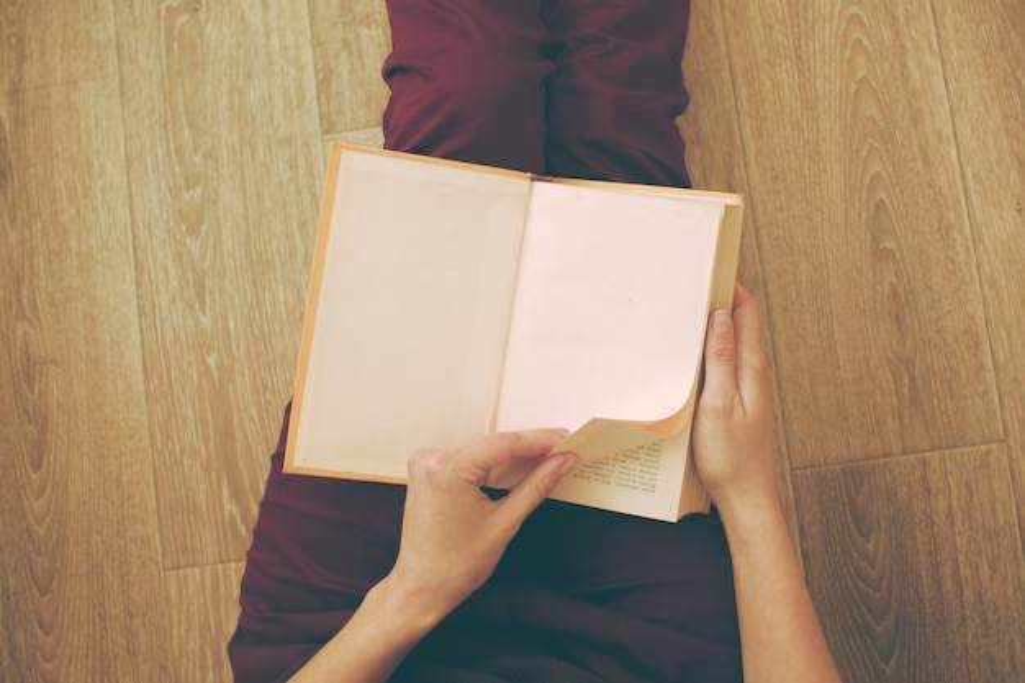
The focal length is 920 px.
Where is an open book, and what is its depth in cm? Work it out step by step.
Location: (511, 321)
Edge pixels: (308, 308), (701, 338)
Apparent span = √((701 - 308)² + (338 - 308)²) = 394 px
Physical span ≈ 25.0 cm
Depth = focal length × physical span / apparent span = 920 × 25.0 / 394 = 58.4 cm
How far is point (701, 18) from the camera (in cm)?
83.2
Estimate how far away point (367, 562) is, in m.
0.607
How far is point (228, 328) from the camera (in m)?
0.816
